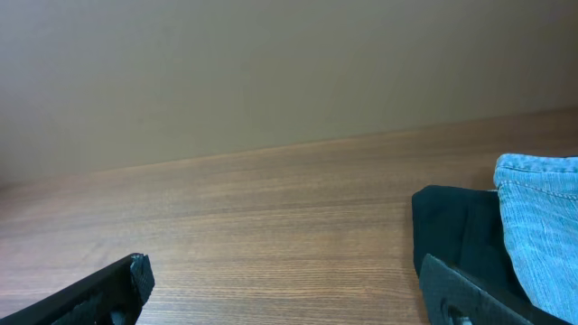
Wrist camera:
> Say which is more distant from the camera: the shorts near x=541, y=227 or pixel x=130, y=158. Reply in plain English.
I'd go with pixel x=130, y=158.
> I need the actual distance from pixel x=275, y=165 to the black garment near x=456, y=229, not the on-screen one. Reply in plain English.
Straight line: 34.1 cm.
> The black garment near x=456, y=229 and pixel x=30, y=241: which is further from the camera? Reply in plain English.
Pixel x=30, y=241 is more distant.
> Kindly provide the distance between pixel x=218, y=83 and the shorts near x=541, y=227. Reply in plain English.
54.0 cm
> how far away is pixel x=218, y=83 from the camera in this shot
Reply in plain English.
I'd say 59.3 cm.
